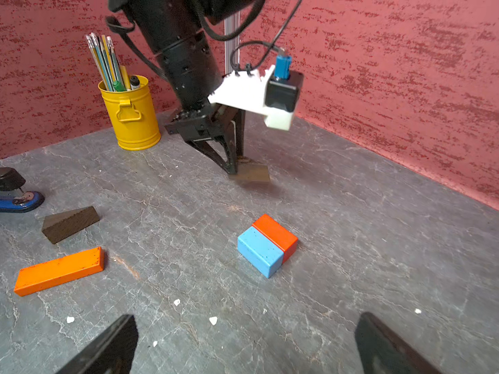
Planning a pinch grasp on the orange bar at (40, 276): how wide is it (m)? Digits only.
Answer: 0.03
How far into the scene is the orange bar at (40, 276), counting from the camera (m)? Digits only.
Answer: 0.27
